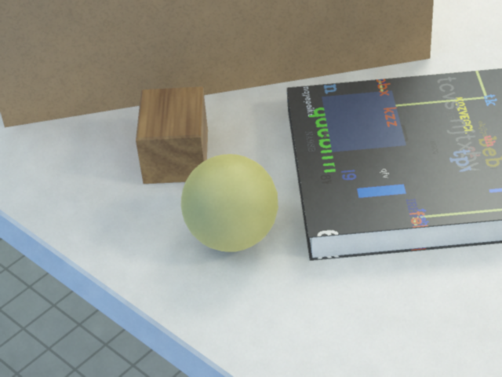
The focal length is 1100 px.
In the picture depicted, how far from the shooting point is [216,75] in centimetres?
75.6

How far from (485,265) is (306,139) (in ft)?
0.453

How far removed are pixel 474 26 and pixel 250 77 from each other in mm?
174

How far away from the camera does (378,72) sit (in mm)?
772

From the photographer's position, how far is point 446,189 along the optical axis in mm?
652

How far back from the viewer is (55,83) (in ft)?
2.414

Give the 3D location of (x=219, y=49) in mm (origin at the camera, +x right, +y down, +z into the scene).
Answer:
(-21, -93, 742)

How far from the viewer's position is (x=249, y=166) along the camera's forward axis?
62.8 cm

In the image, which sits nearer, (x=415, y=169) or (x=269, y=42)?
(x=415, y=169)

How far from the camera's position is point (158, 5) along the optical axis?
0.710 metres

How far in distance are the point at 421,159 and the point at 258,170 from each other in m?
0.109

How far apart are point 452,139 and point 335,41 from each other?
120 mm

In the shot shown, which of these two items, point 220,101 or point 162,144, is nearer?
point 162,144

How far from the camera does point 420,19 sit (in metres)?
0.755

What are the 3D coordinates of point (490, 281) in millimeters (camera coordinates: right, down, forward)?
(135, 53, 624)

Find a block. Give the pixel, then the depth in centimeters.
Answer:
(171, 133), 67.6 centimeters

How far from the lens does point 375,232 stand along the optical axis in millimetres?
632

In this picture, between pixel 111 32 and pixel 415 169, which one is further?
pixel 111 32
